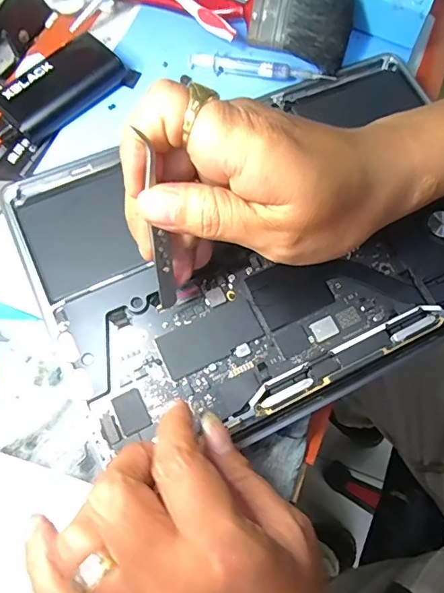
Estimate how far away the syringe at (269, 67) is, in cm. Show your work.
Endpoints: (189, 61), (334, 78)
True span ≈ 10.8 cm
Span in pixels = √((334 − 189)² + (78 − 61)²) = 146 px
Focal length ≈ 470 px
Distance = focal length × true span / span in pixels = 470 × 10.8 / 146 = 34.8 cm
